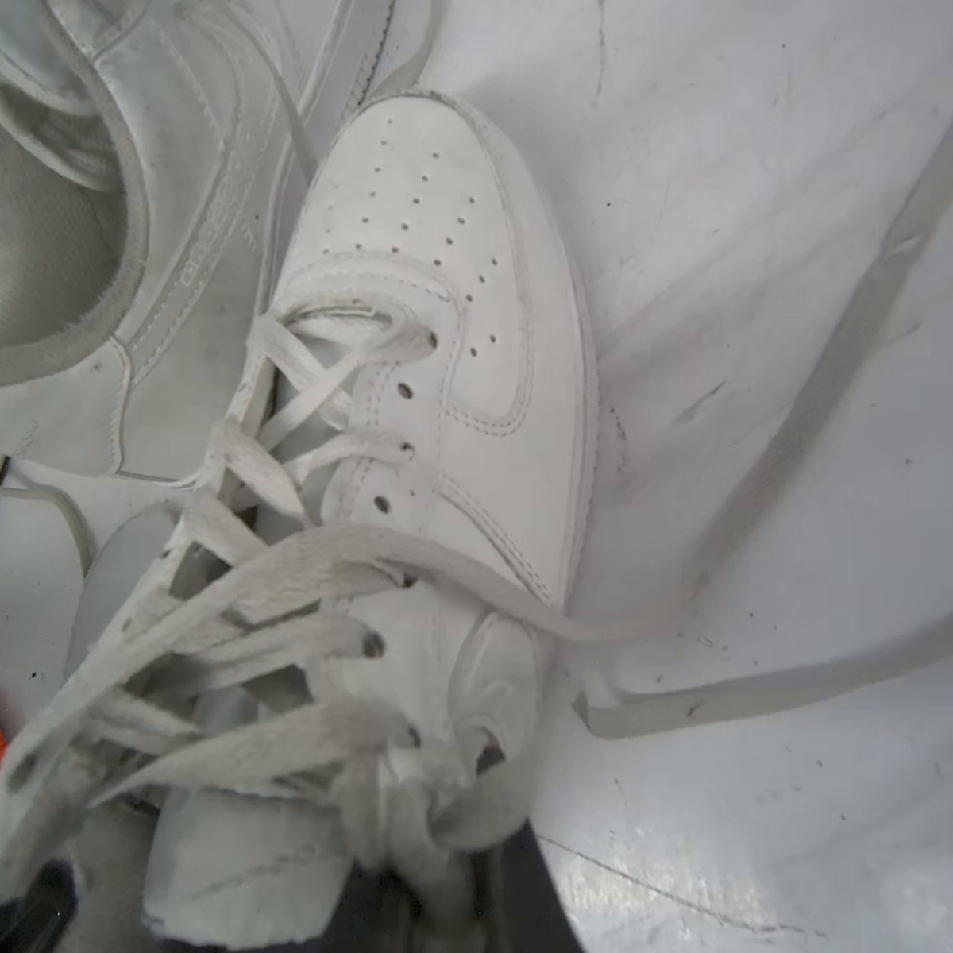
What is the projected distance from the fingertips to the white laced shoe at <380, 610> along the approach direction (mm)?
8 mm

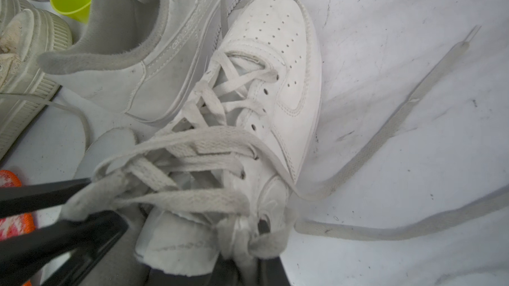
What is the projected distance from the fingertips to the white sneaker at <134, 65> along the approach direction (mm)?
67 mm

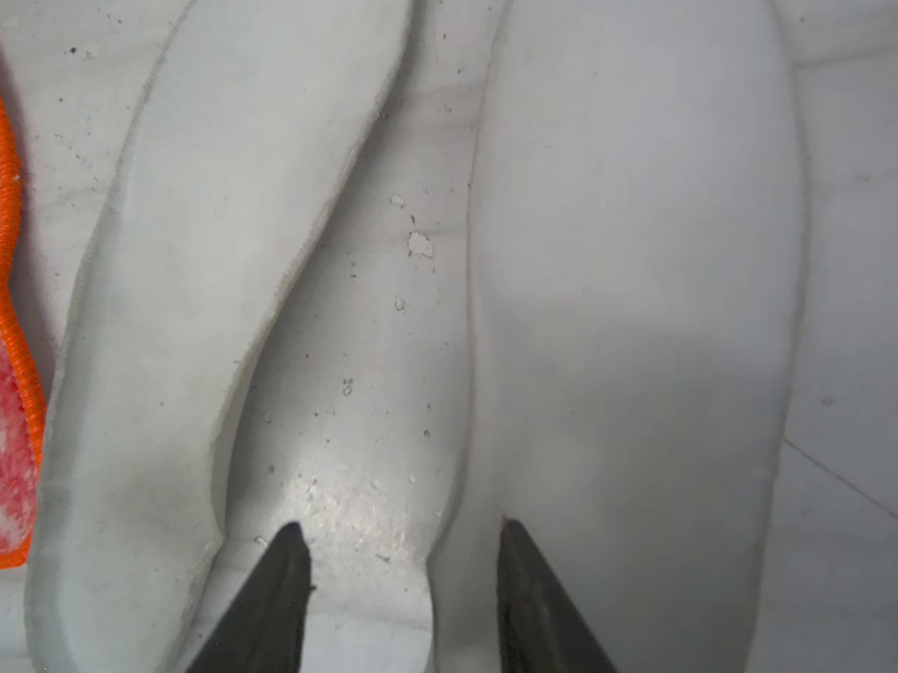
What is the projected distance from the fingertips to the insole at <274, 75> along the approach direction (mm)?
114 mm

